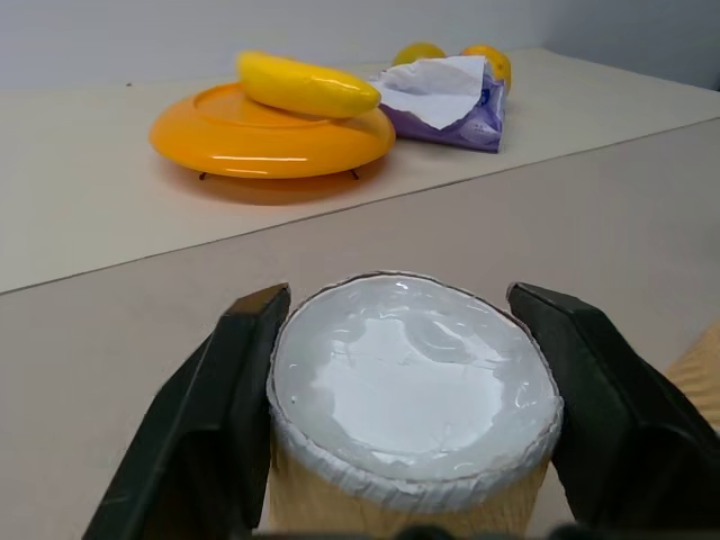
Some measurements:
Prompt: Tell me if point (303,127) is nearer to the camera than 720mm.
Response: yes

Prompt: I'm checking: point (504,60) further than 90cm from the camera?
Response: no

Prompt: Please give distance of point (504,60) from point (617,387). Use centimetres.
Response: The distance of point (504,60) from point (617,387) is about 48.8cm.

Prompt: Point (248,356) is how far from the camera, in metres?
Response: Point (248,356) appears at a camera distance of 0.071m.

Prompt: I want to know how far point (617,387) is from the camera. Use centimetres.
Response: From the lens, point (617,387) is about 6.3cm away.

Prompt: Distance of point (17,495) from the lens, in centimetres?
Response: The distance from the camera to point (17,495) is 13.6cm.

